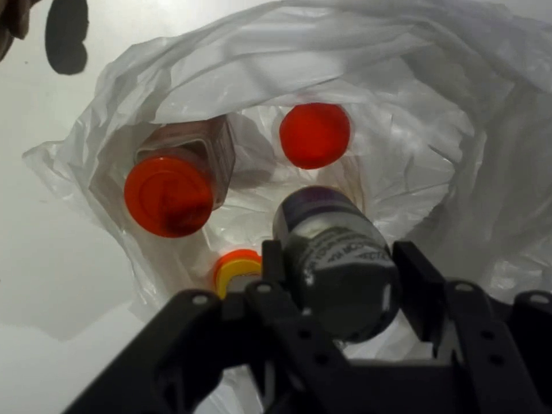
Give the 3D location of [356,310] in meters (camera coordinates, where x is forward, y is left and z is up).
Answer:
(0.147, -0.028, -0.036)

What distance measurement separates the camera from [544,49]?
205mm

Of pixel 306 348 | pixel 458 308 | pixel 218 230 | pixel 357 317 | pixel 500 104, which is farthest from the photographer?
pixel 218 230

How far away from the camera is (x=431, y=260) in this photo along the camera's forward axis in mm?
328

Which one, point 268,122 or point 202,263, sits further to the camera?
point 202,263

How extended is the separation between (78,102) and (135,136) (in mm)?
78

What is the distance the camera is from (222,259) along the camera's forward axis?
0.334 m

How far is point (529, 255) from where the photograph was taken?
25.1cm

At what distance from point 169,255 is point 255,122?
107 millimetres

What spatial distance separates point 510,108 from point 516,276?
0.337 ft

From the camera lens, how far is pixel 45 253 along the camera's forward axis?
0.343m

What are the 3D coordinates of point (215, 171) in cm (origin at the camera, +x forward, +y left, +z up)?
(22.2, 3.2, 1.9)

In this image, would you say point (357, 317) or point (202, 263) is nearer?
point (357, 317)

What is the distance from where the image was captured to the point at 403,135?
290 mm

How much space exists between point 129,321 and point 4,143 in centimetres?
17.8

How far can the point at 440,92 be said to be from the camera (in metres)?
0.268

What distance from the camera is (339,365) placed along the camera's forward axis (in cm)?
8.7

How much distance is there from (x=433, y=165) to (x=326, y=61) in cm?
12.9

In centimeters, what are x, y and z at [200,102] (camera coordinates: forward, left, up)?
(24.1, 4.3, 6.0)

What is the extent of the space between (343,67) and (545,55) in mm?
95

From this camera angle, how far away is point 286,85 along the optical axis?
22.5 centimetres

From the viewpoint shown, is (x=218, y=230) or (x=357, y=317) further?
(x=218, y=230)

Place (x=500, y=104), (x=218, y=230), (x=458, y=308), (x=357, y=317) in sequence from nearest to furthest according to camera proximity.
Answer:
(x=458, y=308), (x=357, y=317), (x=500, y=104), (x=218, y=230)
